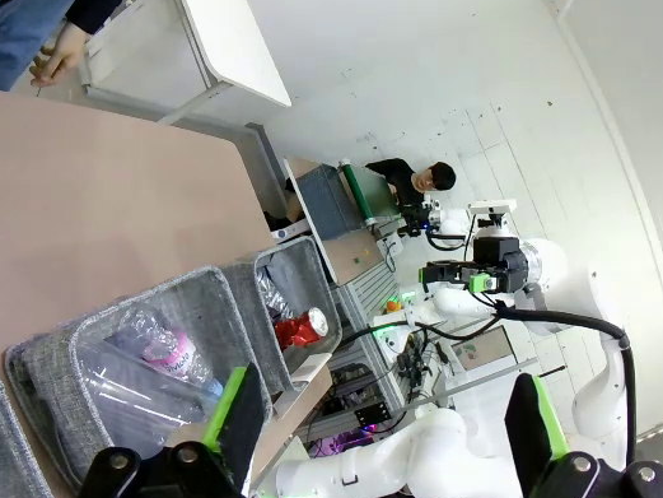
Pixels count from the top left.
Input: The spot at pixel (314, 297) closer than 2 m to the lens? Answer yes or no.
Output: Yes
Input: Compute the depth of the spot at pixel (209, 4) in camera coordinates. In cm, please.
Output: 119.5 cm
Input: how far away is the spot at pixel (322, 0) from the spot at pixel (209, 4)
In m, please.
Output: 1.086 m
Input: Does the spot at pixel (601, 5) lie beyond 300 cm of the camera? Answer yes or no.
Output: No
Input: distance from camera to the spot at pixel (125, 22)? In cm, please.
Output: 182.8 cm
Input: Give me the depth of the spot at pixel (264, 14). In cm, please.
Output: 208.0 cm
